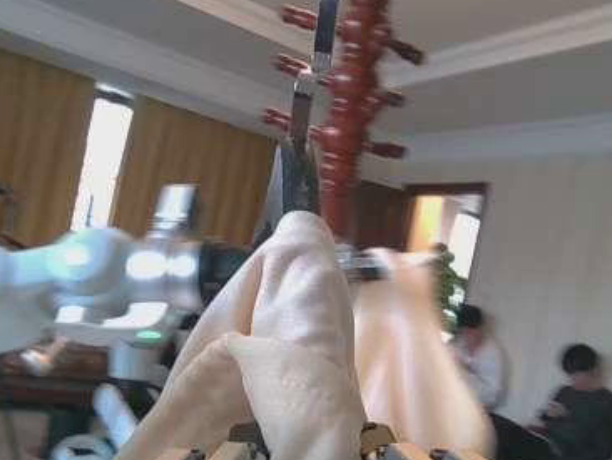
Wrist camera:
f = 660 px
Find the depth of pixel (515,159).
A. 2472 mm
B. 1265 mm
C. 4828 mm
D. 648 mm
C
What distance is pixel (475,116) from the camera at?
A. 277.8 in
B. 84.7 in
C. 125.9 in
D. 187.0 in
D
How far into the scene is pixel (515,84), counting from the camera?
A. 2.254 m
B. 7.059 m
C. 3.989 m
C
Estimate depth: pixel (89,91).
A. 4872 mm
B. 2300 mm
A
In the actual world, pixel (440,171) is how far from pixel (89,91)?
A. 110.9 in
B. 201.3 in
A
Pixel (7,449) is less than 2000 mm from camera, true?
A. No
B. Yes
A
